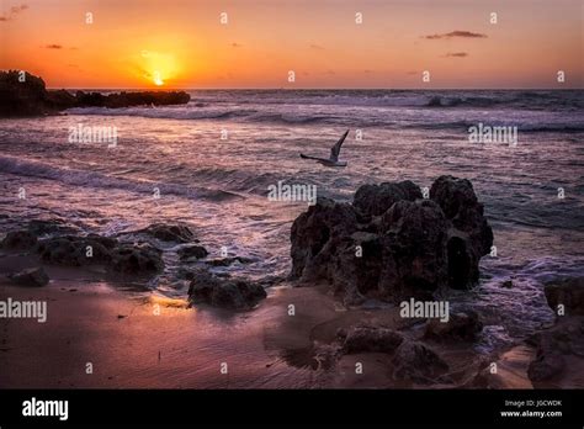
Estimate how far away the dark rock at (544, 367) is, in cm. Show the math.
Edge pixels: (528, 367), (565, 367)
Real size ≈ 31.9 cm
Size in pixels = 565 - 528 = 37 px
Focal length ≈ 600 px
Depth = focal length × real size / size in pixels = 600 × 31.9 / 37 = 517.3 cm
